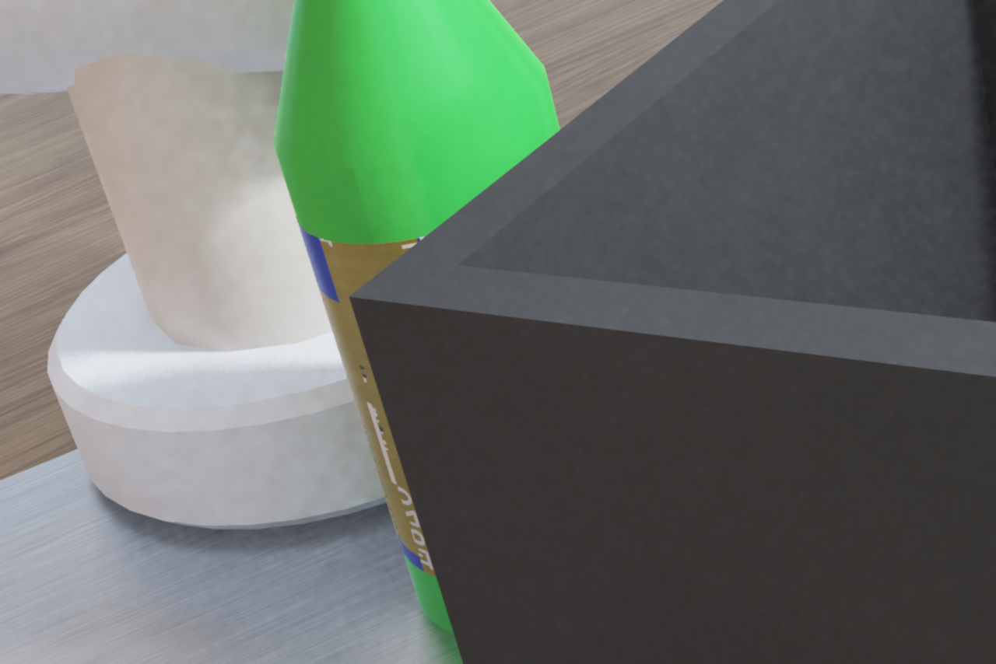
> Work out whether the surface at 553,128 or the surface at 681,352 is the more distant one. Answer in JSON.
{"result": "surface at 553,128"}
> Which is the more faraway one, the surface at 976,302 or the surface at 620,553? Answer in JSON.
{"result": "surface at 976,302"}
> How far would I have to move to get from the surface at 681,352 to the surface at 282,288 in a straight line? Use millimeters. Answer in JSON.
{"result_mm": 226}
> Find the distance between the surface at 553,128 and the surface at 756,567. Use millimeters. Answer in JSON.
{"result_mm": 132}
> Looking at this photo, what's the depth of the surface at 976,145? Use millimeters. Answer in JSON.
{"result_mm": 417}
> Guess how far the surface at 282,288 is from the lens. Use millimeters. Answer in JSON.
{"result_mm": 457}
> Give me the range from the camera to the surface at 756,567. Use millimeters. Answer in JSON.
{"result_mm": 257}
